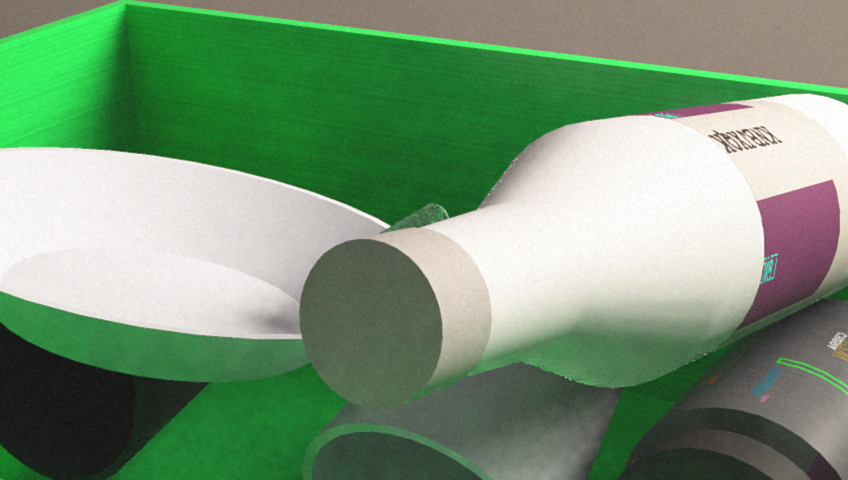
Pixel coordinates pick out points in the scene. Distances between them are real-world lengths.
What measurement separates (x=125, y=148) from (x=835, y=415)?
0.330m

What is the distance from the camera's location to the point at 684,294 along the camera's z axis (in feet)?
1.096

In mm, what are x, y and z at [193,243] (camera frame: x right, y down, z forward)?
(-71, 1, 492)

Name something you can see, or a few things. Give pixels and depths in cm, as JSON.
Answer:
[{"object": "plate", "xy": [161, 262], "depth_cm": 47.7}]

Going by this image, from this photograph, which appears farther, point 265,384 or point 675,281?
point 265,384

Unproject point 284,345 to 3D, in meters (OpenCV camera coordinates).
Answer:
(-0.034, 0.025, 0.384)

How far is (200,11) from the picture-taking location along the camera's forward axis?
1.990ft

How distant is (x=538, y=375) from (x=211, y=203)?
0.447 ft

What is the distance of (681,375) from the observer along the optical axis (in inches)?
21.46

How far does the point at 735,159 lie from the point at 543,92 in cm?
17.8

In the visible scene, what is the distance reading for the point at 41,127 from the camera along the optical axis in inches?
23.42

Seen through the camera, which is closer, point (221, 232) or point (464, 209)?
point (221, 232)

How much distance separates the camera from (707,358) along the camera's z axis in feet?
1.763

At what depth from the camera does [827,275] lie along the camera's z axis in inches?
16.23

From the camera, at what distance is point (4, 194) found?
1.543 ft

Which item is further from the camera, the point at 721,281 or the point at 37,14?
the point at 37,14

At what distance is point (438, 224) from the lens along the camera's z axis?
0.298m

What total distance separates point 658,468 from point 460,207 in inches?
7.52
